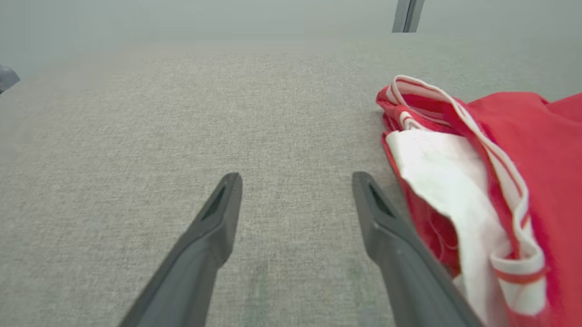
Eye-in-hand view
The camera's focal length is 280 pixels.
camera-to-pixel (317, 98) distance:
24 cm
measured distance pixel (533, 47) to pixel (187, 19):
64 cm
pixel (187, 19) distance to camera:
62 cm
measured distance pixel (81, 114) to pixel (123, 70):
9 cm
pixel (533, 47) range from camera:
31 cm
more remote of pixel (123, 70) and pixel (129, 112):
pixel (123, 70)
